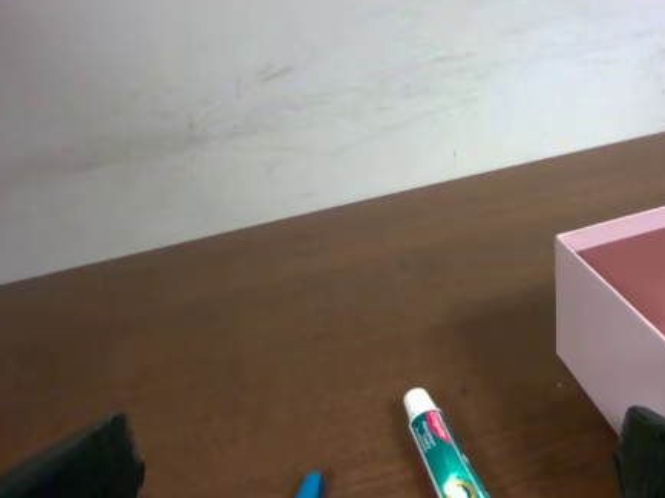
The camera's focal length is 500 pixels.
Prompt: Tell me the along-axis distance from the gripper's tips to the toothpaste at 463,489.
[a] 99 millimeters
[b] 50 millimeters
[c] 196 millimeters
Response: a

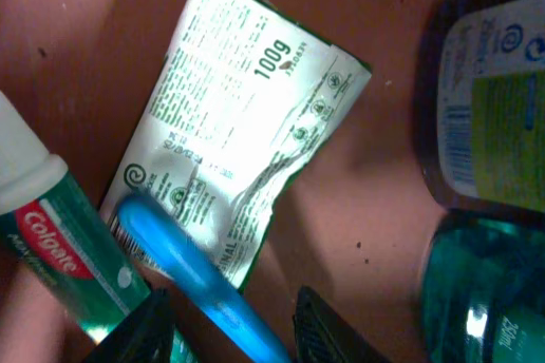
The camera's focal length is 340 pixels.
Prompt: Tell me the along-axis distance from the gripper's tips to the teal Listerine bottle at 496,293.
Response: 17 millimeters

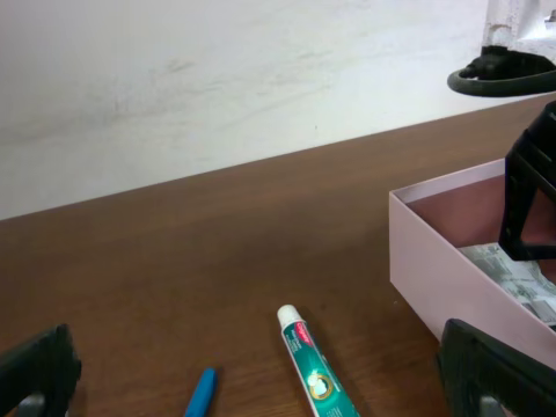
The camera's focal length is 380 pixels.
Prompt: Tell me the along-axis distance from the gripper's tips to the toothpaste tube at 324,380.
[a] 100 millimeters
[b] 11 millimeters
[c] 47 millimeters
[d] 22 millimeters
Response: a

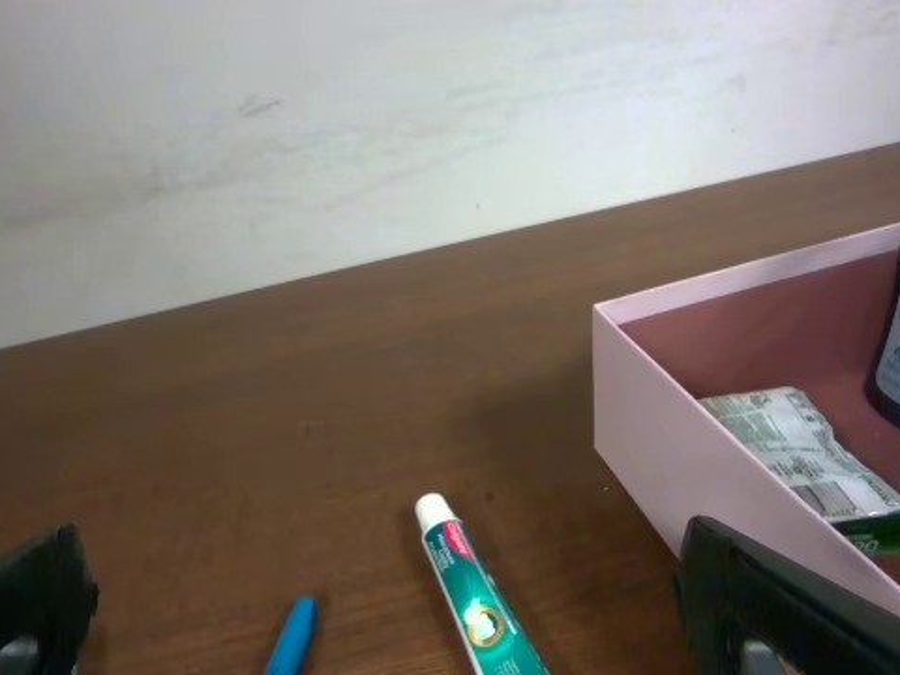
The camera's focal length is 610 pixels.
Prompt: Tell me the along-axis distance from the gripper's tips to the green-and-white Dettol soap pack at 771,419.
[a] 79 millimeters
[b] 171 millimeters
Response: b

